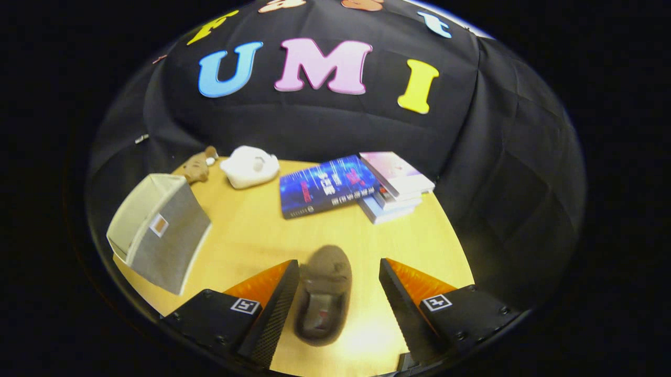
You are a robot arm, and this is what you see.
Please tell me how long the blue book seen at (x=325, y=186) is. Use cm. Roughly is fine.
27 cm.

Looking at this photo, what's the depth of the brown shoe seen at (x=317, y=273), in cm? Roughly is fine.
25 cm.

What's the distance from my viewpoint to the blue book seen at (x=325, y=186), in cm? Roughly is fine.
46 cm.

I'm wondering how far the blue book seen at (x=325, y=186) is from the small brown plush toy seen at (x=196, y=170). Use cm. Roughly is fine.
52 cm.

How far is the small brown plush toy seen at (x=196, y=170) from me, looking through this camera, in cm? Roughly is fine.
48 cm.

